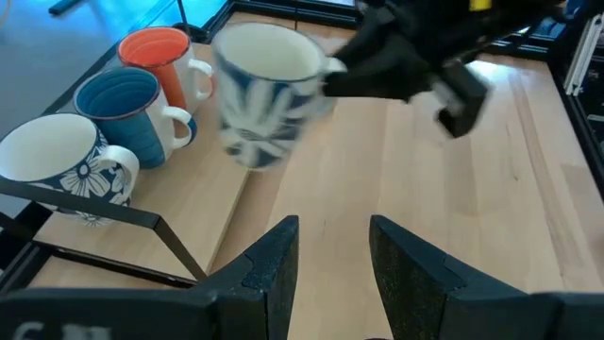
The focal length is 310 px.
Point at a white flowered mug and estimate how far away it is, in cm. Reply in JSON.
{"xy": [274, 64], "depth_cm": 25.8}
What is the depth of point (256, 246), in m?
0.078
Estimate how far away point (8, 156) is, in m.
0.270
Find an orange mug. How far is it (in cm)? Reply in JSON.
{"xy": [154, 50], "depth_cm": 39.9}
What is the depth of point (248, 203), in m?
0.423
